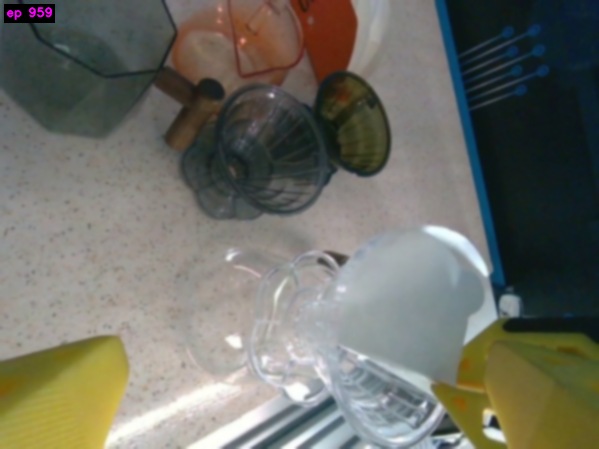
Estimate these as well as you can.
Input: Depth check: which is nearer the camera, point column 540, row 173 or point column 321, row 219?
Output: point column 321, row 219
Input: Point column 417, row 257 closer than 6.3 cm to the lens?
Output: no
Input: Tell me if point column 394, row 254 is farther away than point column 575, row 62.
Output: no
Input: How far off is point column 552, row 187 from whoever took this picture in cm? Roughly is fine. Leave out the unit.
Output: 65
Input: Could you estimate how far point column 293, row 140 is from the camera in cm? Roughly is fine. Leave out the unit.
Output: 32
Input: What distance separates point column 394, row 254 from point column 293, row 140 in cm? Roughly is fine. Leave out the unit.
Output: 19
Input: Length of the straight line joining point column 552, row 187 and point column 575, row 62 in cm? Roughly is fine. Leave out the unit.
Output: 21
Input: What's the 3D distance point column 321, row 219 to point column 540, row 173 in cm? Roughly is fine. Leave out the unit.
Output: 49
